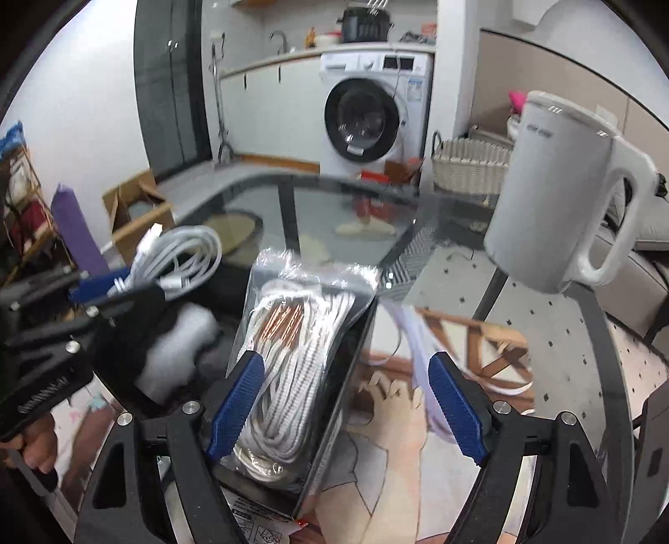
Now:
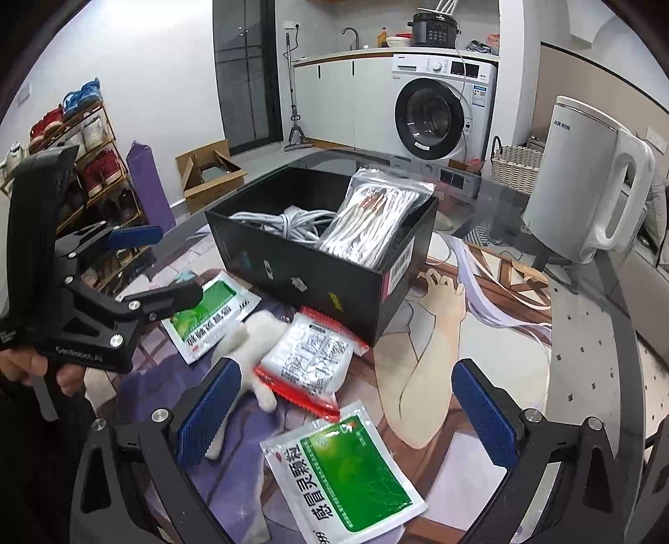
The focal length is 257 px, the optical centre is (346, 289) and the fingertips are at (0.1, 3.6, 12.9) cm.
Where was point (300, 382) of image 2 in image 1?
out of view
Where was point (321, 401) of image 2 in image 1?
out of view
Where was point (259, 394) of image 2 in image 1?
out of view
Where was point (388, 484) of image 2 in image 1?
out of view
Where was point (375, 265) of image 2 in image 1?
[298, 446]
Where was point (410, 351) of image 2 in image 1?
[360, 506]
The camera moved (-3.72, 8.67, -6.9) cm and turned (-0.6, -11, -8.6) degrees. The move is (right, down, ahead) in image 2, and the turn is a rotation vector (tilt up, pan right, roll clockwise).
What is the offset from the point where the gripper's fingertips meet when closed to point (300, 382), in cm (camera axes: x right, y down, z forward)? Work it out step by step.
Match in image 1: out of view, so can't triangulate
Estimated depth ≈ 14.6 cm
Right of the camera ≈ -2.8 cm
Down from the camera ≈ 5.6 cm
From the fingertips = (right, down, depth) - fingertips = (-2.8, 5.6, 14.6) - (0.1, 3.6, 12.9) = (-2.9, 2.0, 1.7) cm
Between the fingers? no
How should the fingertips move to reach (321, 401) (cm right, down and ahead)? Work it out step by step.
Match in image 1: out of view, so can't triangulate
Estimated depth ≈ 14.5 cm
Right of the camera ≈ -1.5 cm
Down from the camera ≈ 6.8 cm
From the fingertips = (right, down, depth) - fingertips = (-1.5, 6.8, 14.5) - (0.1, 3.6, 12.9) = (-1.6, 3.2, 1.6) cm
Between the fingers? no
